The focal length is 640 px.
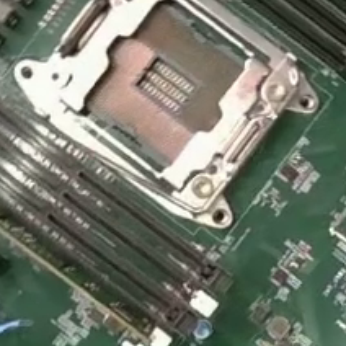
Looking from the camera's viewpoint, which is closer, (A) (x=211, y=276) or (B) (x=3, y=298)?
(A) (x=211, y=276)

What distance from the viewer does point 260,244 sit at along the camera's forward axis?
0.819 feet

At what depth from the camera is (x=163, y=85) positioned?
256 mm

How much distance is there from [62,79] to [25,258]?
0.234 feet

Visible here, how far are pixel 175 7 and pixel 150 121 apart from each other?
0.045 metres

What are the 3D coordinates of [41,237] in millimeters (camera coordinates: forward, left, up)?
(255, 51, -26)

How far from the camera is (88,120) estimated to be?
25.4 centimetres

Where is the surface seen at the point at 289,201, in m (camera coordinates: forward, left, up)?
(0.250, -0.046, -0.011)

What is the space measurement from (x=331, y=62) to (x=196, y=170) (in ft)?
0.220

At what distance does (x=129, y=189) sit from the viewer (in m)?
0.255

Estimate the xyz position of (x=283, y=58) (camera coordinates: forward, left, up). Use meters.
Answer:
(0.252, -0.043, 0.044)

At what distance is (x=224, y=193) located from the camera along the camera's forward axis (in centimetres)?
25.3

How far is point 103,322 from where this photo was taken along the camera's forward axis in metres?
0.252

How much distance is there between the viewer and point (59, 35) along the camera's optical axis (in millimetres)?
263

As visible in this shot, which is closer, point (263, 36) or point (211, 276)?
point (211, 276)

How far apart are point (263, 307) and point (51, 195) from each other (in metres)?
0.094

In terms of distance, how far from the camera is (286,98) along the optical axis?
24.9 centimetres

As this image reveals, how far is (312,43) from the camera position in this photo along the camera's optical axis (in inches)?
9.85

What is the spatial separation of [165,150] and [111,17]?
55 millimetres

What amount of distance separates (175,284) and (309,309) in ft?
0.175
